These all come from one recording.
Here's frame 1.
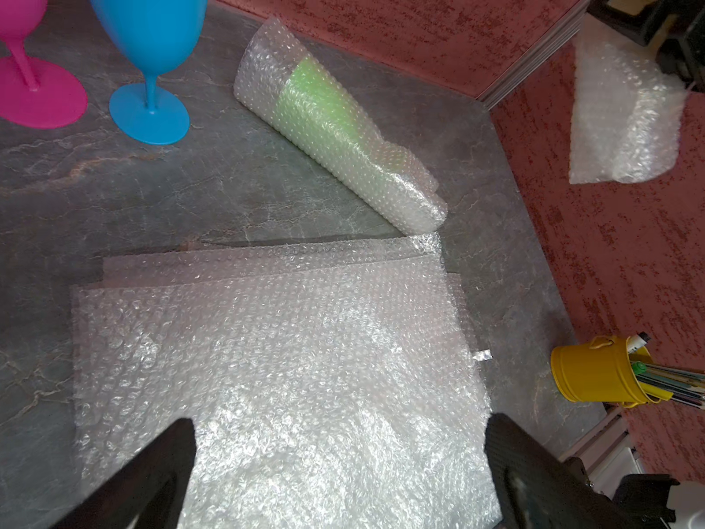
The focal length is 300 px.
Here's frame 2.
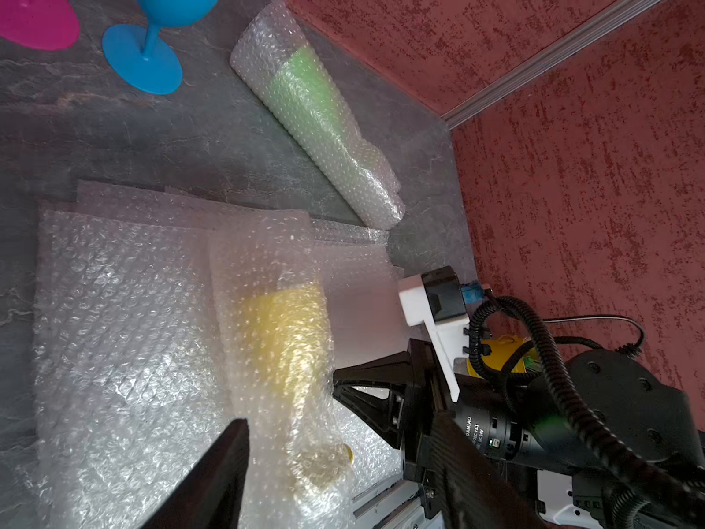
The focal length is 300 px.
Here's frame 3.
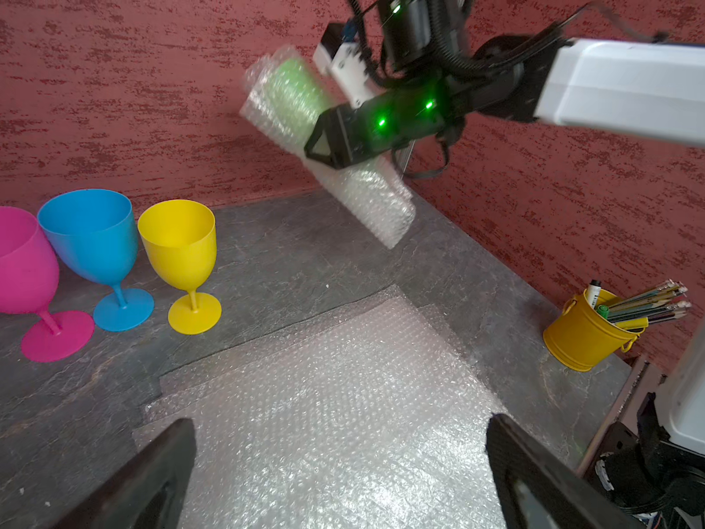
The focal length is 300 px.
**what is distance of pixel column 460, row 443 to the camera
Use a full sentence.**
From where the picture was taken, pixel column 460, row 443 is about 38.9 centimetres away.

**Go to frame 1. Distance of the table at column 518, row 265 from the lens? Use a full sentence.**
Along the camera's viewing axis, the table at column 518, row 265 is 61.4 centimetres out.

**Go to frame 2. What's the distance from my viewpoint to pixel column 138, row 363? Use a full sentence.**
Relative to the camera, pixel column 138, row 363 sits at a depth of 24.6 centimetres.

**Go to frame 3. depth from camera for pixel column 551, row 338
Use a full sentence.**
The distance from the camera to pixel column 551, row 338 is 58.2 centimetres.

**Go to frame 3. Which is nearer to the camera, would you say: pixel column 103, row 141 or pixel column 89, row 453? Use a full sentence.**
Of pixel column 103, row 141 and pixel column 89, row 453, nearest the camera position is pixel column 89, row 453.

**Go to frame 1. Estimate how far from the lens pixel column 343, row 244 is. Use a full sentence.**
The camera sees pixel column 343, row 244 at a depth of 37.5 centimetres.

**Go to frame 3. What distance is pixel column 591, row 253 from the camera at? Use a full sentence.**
Seen from the camera, pixel column 591, row 253 lies at a depth of 64.9 centimetres.

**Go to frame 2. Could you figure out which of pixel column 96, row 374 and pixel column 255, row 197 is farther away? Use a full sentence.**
Between pixel column 96, row 374 and pixel column 255, row 197, the object deeper in the scene is pixel column 255, row 197.

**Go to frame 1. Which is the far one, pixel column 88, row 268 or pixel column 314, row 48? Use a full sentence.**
Between pixel column 88, row 268 and pixel column 314, row 48, the object deeper in the scene is pixel column 314, row 48.

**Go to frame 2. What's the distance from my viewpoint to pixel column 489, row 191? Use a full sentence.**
The estimated depth of pixel column 489, row 191 from the camera is 82.7 centimetres.

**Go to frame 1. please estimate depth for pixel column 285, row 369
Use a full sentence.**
Seen from the camera, pixel column 285, row 369 lies at a depth of 28.7 centimetres.

